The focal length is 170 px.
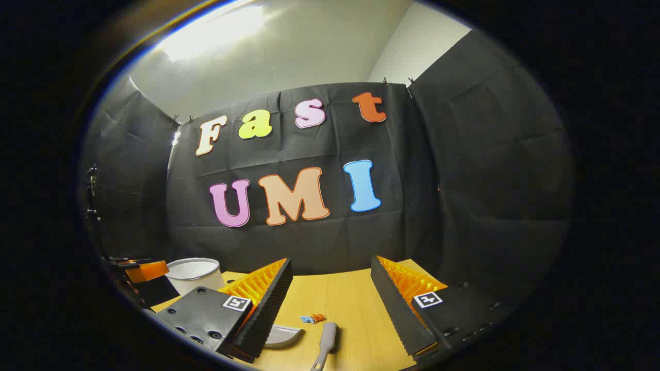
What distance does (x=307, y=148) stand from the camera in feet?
2.760

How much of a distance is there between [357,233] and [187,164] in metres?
1.131

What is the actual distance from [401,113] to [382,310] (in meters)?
1.139

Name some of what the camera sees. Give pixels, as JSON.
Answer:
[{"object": "bin", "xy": [194, 274]}, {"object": "small grey broom", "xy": [326, 344]}]

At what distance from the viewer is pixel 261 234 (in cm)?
77.7

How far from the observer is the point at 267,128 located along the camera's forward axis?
2.947 feet

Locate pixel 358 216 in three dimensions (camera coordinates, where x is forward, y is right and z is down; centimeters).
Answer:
(75.7, 14.9, 7.3)

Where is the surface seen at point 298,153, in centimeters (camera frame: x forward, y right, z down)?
(83.4, -14.0, -28.3)

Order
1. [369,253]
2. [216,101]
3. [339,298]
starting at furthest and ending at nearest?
[216,101] → [369,253] → [339,298]

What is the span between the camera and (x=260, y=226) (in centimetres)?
77.8

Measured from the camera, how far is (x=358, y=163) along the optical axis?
0.797 m

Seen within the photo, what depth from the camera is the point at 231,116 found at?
0.904 meters

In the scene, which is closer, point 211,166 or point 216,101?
point 211,166

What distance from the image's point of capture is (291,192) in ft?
2.567

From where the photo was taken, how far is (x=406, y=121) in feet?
2.748

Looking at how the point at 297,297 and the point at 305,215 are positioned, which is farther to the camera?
the point at 305,215

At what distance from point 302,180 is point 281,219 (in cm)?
23.1

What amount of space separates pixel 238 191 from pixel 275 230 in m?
0.302
